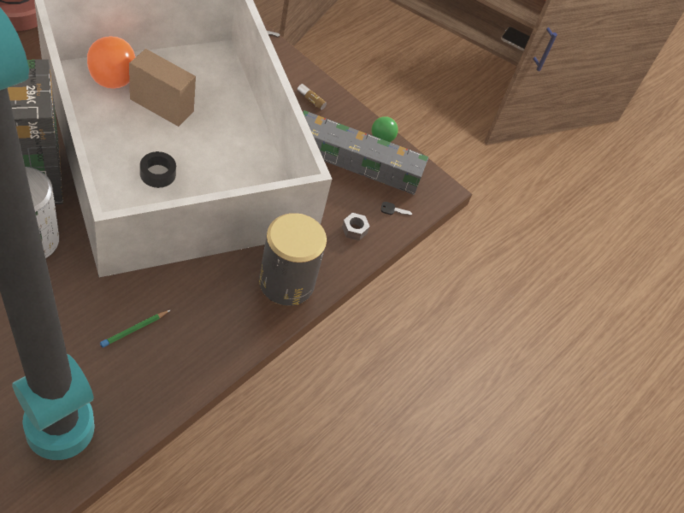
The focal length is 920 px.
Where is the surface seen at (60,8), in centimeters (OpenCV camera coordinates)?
(-39.6, -34.9, 130.0)

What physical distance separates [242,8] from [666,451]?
1388 mm

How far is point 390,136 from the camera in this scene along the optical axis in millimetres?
1371

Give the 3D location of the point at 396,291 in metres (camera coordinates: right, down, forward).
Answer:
(0.130, 0.083, 2.205)

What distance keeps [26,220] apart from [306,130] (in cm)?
53.4

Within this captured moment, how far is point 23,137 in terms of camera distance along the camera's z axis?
3.661 feet

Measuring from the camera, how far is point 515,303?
224.3cm

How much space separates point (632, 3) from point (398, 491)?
4.225ft

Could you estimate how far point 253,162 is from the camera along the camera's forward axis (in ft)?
4.361

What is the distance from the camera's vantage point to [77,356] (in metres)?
1.114

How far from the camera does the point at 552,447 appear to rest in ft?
6.686

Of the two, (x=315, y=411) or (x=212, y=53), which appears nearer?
(x=212, y=53)

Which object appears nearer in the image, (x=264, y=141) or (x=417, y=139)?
(x=264, y=141)

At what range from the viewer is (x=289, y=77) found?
144.3 centimetres

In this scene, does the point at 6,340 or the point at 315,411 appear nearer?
the point at 6,340

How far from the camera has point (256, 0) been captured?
270.7 cm
